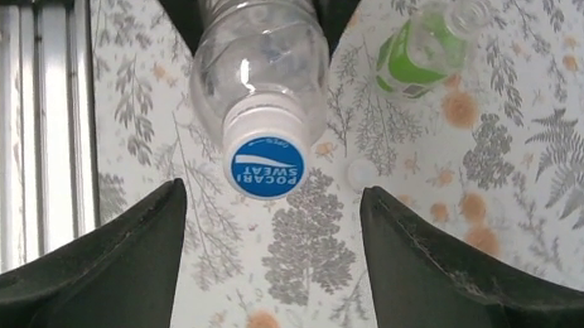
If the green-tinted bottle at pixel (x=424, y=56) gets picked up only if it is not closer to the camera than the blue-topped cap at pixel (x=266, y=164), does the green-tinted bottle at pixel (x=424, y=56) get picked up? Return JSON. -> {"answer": "yes"}
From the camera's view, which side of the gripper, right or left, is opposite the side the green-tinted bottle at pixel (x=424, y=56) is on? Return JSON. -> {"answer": "left"}
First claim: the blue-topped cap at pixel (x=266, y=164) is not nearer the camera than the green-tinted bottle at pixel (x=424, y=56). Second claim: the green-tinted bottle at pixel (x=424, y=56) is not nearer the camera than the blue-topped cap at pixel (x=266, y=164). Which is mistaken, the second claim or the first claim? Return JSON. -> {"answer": "the first claim"}
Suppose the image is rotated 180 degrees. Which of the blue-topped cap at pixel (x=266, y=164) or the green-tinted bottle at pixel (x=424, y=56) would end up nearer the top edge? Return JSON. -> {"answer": "the blue-topped cap"}
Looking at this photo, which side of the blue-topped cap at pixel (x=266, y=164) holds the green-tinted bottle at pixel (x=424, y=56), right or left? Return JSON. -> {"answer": "right"}
